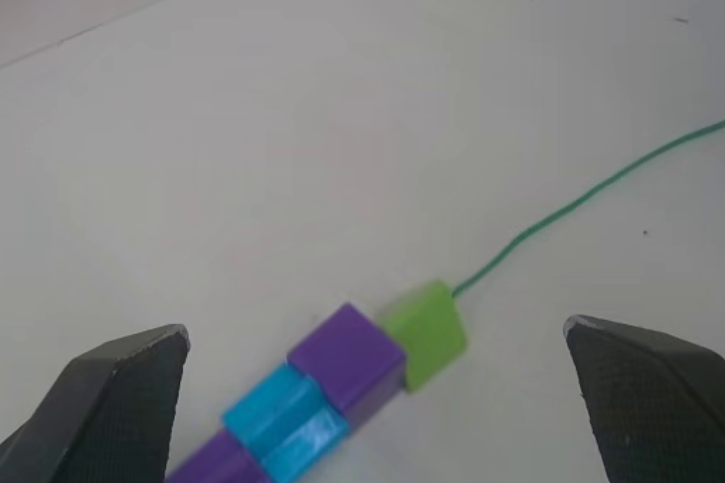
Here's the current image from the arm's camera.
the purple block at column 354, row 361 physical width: 33 millimetres
